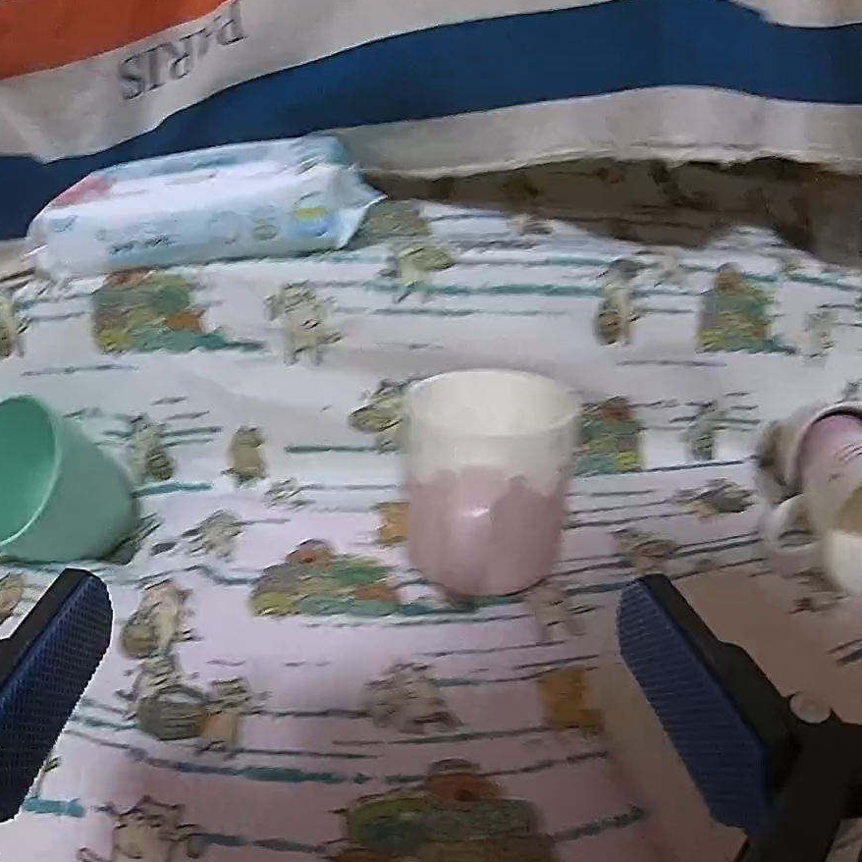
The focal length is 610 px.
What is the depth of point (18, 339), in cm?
34.7
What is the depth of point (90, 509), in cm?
31.5
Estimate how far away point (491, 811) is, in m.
0.168
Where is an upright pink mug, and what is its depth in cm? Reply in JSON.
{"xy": [486, 490], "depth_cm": 25.2}
